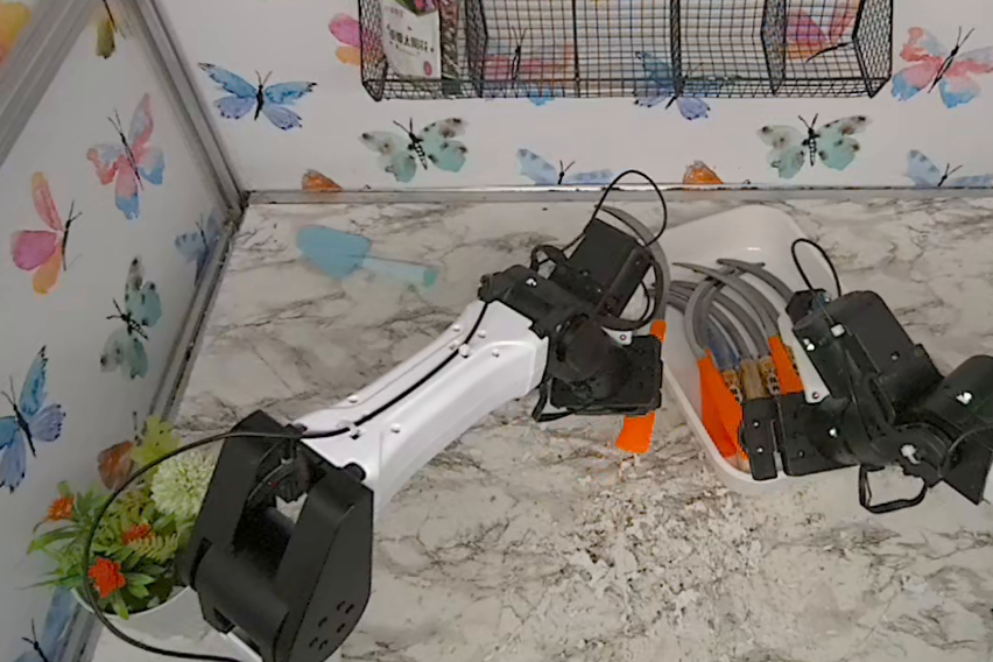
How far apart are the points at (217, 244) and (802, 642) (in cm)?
93.2
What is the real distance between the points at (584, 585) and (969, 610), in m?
0.383
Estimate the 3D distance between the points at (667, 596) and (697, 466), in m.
0.147
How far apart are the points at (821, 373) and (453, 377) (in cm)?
26.1
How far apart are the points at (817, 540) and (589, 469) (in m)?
0.253
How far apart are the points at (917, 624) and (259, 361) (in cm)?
79.1
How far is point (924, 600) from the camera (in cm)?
88.0
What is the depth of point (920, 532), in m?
0.928
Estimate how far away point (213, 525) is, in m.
0.489
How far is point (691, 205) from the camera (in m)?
1.233
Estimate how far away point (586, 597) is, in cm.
88.3
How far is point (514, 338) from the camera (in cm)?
59.8
